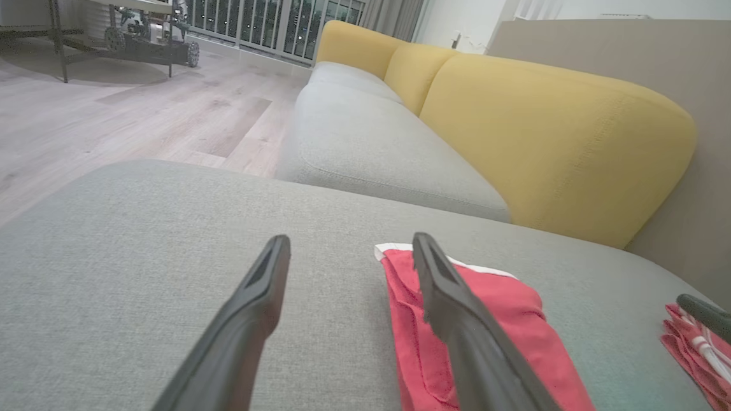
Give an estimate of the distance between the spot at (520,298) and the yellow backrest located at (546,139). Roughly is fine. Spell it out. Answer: Sixty-five centimetres
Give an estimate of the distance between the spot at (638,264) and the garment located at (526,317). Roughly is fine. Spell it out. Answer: Fifty-three centimetres
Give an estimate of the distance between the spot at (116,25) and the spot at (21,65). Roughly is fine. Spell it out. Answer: One hundred six centimetres
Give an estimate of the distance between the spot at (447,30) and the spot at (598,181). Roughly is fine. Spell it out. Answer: Two hundred twenty-seven centimetres
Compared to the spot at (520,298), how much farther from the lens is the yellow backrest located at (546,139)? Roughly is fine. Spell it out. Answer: Fifty-two centimetres
